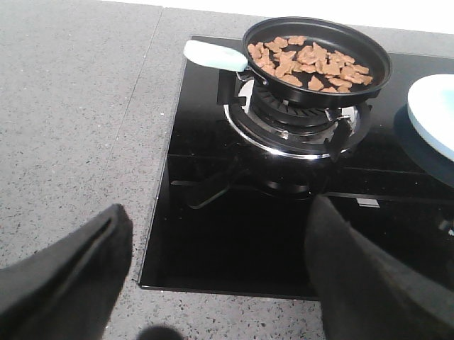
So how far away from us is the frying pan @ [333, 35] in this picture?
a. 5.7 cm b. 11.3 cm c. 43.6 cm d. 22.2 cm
c
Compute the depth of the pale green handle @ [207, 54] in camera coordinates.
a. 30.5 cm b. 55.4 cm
a
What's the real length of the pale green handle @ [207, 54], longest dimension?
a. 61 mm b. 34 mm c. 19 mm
a
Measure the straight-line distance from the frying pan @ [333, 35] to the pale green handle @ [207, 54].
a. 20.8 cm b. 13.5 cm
a
